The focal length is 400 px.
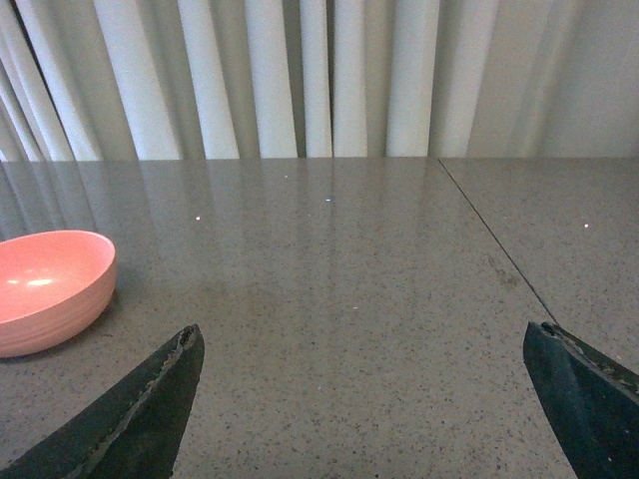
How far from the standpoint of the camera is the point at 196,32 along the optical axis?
1.924 ft

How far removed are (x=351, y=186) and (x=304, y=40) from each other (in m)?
0.233

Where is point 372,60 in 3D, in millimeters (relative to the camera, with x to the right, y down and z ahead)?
(84, -293, 629)

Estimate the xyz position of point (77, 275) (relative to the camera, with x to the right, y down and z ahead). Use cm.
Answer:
(-22.9, 3.0, 37.3)

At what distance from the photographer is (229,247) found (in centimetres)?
44.0

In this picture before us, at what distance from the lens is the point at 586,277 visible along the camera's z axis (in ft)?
1.246

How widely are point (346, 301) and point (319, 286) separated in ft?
0.110

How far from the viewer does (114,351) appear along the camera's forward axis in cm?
30.3

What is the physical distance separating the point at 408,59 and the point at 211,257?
0.441 meters

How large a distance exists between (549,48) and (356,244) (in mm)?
492

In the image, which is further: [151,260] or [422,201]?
[422,201]

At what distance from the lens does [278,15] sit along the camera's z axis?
58.0cm

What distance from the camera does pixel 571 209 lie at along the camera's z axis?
511 millimetres

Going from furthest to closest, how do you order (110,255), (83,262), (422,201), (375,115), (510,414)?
(375,115) → (422,201) → (83,262) → (110,255) → (510,414)

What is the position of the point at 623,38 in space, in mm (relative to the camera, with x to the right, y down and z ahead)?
(479, -326, 623)

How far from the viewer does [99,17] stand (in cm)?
57.5

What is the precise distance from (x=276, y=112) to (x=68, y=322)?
0.471 meters

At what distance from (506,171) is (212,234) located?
18.69 inches

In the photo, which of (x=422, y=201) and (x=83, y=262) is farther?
(x=422, y=201)

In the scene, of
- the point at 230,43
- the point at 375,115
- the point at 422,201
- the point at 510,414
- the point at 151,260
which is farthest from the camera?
the point at 375,115

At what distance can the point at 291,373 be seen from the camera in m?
0.282

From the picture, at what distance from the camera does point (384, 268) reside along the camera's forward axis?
0.397 meters

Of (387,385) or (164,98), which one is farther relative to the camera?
(164,98)
